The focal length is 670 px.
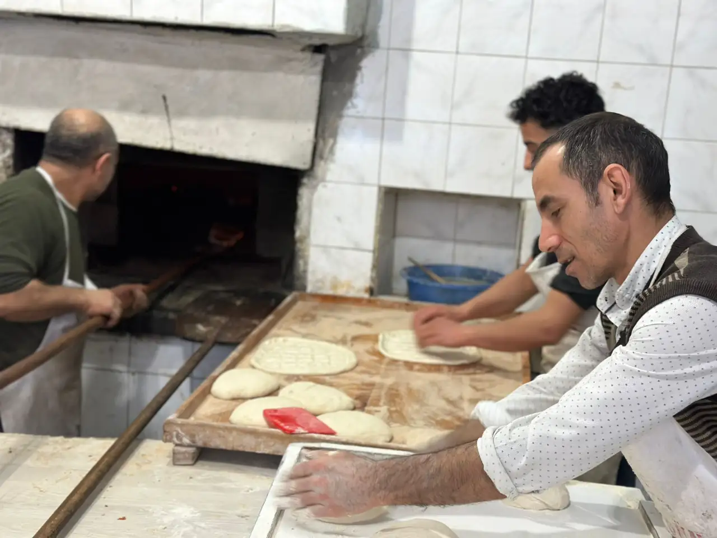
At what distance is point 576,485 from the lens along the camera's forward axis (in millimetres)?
1437

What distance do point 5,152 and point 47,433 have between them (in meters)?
1.15

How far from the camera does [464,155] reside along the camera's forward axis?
269 centimetres

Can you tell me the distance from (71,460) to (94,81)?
1.54 m

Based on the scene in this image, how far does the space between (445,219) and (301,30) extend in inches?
45.8

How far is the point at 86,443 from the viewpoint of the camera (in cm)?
182

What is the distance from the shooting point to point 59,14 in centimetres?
223

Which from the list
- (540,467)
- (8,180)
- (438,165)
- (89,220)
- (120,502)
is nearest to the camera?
(540,467)

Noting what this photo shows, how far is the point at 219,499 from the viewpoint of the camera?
1.57 meters

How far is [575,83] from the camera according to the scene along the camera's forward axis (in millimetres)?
1988

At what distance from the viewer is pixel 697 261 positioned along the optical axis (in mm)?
1012

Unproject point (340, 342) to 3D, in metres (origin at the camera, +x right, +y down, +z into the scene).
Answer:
(-0.06, 0.26, 2.36)

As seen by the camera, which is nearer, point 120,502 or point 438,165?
point 120,502

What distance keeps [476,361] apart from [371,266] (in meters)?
0.74

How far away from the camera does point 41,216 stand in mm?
2207

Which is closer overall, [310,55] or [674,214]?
[674,214]

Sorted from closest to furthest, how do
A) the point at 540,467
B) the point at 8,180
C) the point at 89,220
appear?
1. the point at 540,467
2. the point at 8,180
3. the point at 89,220

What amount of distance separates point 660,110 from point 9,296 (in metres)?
2.39

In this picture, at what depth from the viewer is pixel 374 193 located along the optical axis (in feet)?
9.06

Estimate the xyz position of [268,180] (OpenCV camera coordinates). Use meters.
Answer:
(-0.43, -0.42, 3.14)

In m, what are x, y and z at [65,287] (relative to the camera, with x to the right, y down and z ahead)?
(-1.01, 0.06, 2.29)

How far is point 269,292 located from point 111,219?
90 cm

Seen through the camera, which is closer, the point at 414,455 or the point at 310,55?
the point at 414,455
